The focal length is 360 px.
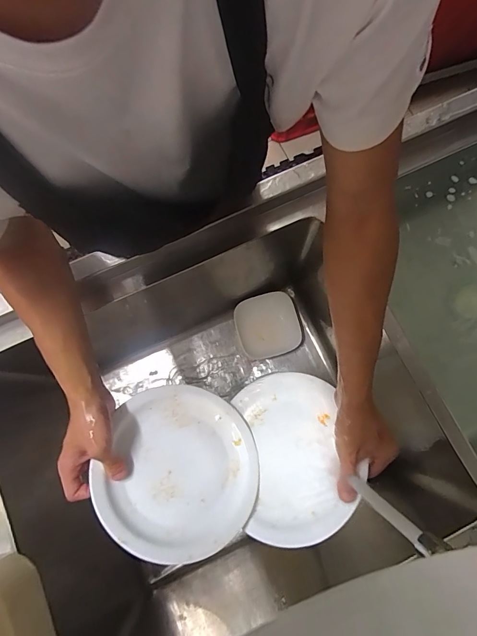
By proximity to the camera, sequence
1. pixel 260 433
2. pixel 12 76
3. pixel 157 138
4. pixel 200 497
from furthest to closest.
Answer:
pixel 260 433
pixel 200 497
pixel 157 138
pixel 12 76

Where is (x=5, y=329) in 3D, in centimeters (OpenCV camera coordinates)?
(-37.4, 1.9, 57.0)

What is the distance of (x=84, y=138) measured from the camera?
0.219 metres

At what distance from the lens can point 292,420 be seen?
54.1 cm

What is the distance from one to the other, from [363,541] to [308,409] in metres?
0.448

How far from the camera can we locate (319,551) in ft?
2.566

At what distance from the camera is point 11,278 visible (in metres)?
0.411

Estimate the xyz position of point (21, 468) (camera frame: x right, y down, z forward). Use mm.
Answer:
(-341, 236, 558)

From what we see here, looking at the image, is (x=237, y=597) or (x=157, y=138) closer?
(x=157, y=138)

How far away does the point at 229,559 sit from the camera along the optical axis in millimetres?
797

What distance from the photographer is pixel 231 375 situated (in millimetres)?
889

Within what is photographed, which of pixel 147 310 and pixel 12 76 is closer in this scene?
pixel 12 76

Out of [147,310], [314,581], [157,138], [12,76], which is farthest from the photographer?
[147,310]

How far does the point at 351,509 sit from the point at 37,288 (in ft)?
1.557

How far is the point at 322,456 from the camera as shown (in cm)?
49.8

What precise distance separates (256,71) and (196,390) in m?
0.435

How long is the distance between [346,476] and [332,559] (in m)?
0.467

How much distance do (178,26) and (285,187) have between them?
0.413 m

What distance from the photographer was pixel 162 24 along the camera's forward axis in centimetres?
17.3

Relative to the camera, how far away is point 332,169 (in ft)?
1.117

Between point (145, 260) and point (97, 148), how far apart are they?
42.2 cm

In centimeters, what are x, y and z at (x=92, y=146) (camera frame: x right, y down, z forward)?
(-9.3, -10.9, 22.7)

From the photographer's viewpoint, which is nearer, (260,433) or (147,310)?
(260,433)
